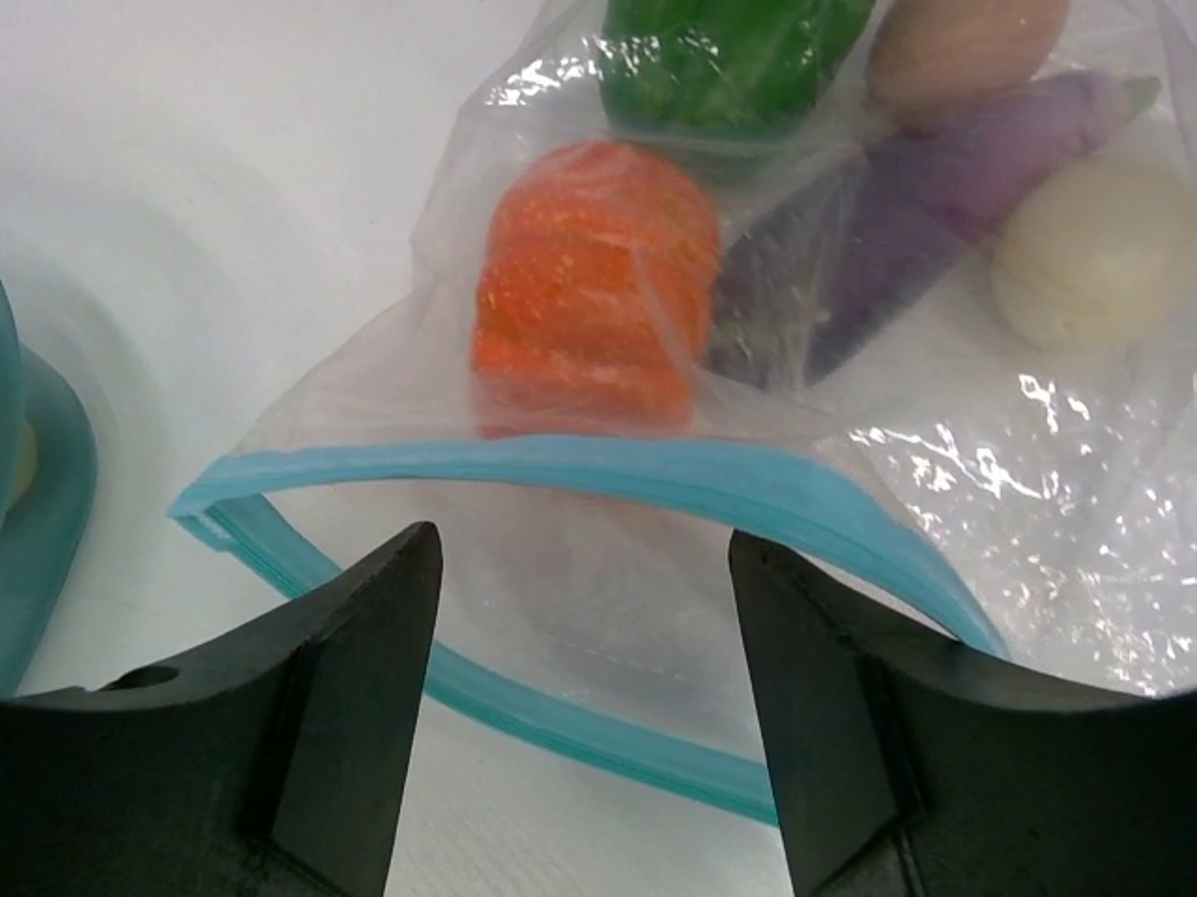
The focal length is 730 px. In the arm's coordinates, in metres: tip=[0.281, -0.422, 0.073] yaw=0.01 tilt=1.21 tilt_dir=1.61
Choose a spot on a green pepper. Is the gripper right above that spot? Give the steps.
Green pepper: at (696, 70)
Spot straight below the gripper: (607, 594)
Error right in the picture ~ 0.026 m
Error up in the picture ~ 0.134 m
Picture right, in the arm's axes = (cos(yaw), sin(yaw)) = (cos(0.01), sin(0.01)) = (1.000, 0.010)
Picture up, in the arm's axes = (-sin(yaw), cos(yaw)) = (-0.010, 1.000)
Move = error right * picture right + error up * picture up = 0.026 * (1.000, 0.010) + 0.134 * (-0.010, 1.000) = (0.025, 0.134) m
Goal = tip + move = (0.281, -0.422) + (0.025, 0.134) = (0.306, -0.288) m
Distance to move = sqrt(0.025**2 + 0.134**2) = 0.136 m
Lined up (within 0.02 m)? 0.136 >= 0.02, so no
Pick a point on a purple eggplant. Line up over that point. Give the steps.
Purple eggplant: at (866, 238)
Spot straight below the gripper: (607, 594)
Error right in the picture ~ 0.076 m
Error up in the picture ~ 0.097 m
Picture right, in the arm's axes = (cos(yaw), sin(yaw)) = (cos(0.01), sin(0.01)) = (1.000, 0.010)
Picture up, in the arm's axes = (-sin(yaw), cos(yaw)) = (-0.010, 1.000)
Move = error right * picture right + error up * picture up = 0.076 * (1.000, 0.010) + 0.097 * (-0.010, 1.000) = (0.075, 0.098) m
Goal = tip + move = (0.281, -0.422) + (0.075, 0.098) = (0.356, -0.324) m
Distance to move = sqrt(0.075**2 + 0.098**2) = 0.123 m
Lined up before the move (within 0.02 m)? 0.123 >= 0.02, so no
